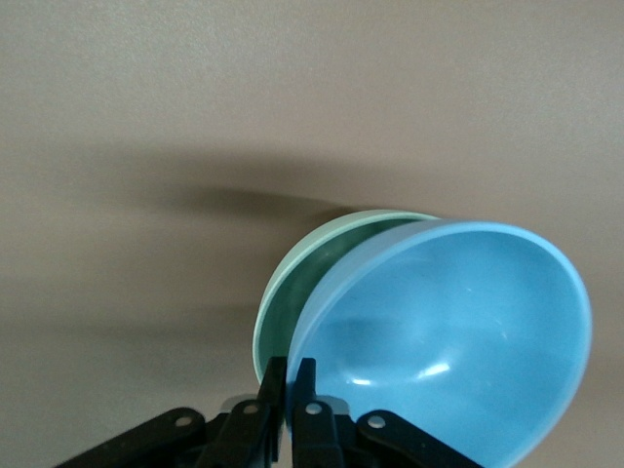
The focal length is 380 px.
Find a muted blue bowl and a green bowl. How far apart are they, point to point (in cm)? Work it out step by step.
Muted blue bowl: pixel (451, 326), depth ≈ 17.6 cm
Green bowl: pixel (315, 253), depth ≈ 20.1 cm
Gap across the image ≈ 7.1 cm
Depth gap = 20.1 - 17.6 = 2.5 cm
Distance = √(gap across the image² + depth gap²) = √(7.1² + 2.5²) = 7.5 cm
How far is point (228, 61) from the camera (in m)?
0.179
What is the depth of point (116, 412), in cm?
23.4
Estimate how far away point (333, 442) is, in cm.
9.5
